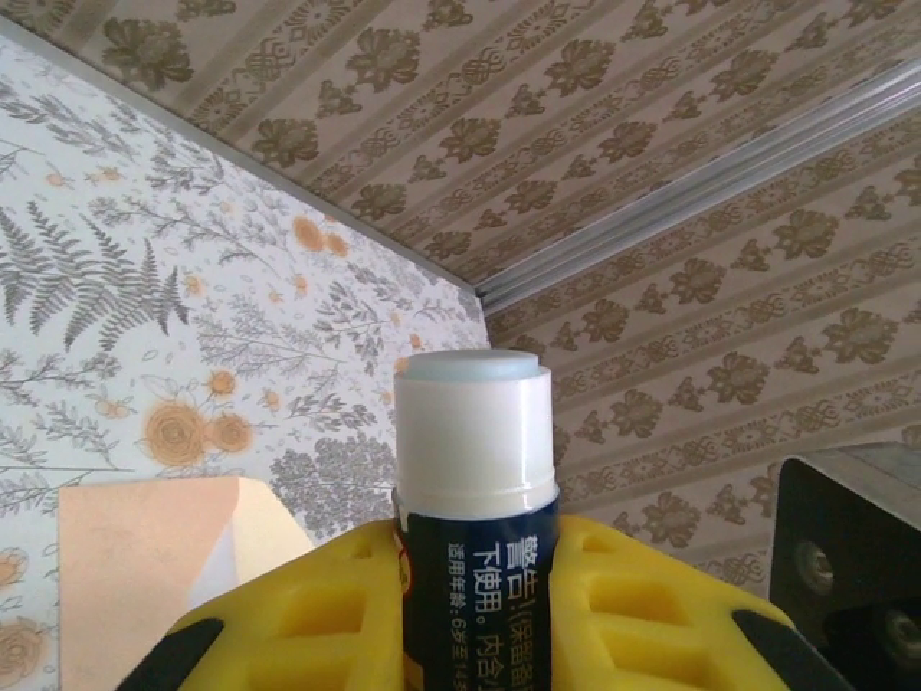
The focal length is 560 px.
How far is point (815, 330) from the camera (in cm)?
65.6
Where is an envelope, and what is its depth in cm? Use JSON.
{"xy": [154, 547], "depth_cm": 33.3}
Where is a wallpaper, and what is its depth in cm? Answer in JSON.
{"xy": [199, 327], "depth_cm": 42.2}
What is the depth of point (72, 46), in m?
0.437
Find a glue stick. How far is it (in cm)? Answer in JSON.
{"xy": [478, 493], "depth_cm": 7.3}
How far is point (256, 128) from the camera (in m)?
0.546
